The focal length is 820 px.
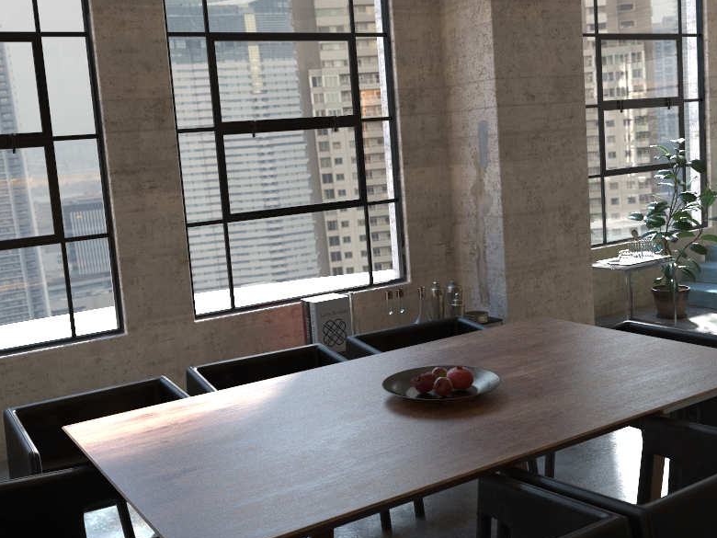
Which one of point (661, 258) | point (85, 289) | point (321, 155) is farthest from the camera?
point (661, 258)

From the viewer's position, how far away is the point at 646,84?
7.72m

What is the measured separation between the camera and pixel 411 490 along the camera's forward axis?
2.22m

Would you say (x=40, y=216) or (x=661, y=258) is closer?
(x=40, y=216)

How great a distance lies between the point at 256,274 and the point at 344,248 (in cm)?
74

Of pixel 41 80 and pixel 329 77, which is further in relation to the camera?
pixel 329 77

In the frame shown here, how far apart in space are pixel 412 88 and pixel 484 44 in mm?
632

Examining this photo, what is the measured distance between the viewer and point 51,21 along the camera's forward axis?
4818 mm

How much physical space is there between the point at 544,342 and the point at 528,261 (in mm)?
2589

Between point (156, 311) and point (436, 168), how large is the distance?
2.46 meters

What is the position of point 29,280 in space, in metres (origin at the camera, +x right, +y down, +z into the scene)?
(-2.00, 0.07, 4.88)

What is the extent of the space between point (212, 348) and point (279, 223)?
3.28ft

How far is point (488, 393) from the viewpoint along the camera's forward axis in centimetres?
301

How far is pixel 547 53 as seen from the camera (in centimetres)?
614

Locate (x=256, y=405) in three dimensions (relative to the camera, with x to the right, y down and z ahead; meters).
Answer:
(-0.39, 0.51, 3.06)

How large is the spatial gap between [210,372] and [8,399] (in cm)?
176

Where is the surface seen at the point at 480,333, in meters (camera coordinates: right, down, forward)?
(0.58, 0.31, 3.94)

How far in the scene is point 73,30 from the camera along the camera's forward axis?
4890mm

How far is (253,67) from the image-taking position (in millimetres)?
5554

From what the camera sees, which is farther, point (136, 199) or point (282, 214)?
point (282, 214)

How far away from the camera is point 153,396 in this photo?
360cm

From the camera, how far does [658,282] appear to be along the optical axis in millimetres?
7509

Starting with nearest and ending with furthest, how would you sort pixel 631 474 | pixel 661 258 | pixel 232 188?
1. pixel 631 474
2. pixel 232 188
3. pixel 661 258
